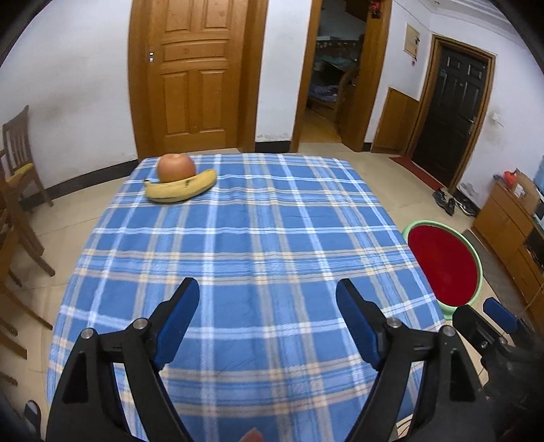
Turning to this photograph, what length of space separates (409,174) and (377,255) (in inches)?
92.40

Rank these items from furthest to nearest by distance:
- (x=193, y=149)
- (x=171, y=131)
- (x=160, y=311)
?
(x=193, y=149) → (x=171, y=131) → (x=160, y=311)

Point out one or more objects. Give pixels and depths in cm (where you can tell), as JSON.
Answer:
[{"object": "blue plaid tablecloth", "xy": [252, 245], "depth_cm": 28.6}, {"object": "banana", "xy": [182, 190], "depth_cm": 32.3}, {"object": "wooden cabinet", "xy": [510, 228]}, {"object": "apple", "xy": [176, 168], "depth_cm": 33.1}]

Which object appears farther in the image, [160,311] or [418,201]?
[418,201]

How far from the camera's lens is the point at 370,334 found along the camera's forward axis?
0.223 ft

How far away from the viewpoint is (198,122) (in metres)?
1.59

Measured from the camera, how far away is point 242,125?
5.331 ft

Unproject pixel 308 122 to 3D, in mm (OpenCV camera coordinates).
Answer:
(587, -1565, 2882)

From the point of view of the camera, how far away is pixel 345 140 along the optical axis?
2300 mm

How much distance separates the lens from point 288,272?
0.849 ft

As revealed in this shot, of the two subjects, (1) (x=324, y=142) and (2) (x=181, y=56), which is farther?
(1) (x=324, y=142)

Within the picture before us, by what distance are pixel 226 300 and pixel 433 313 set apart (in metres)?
0.29

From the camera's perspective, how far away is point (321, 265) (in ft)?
0.89

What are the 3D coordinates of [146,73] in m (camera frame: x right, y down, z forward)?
(-0.953, -1.168, 1.076)

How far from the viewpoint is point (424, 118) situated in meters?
2.00

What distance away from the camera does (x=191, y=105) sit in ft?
4.78

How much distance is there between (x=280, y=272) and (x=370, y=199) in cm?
26.8

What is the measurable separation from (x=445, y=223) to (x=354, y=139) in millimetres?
1380
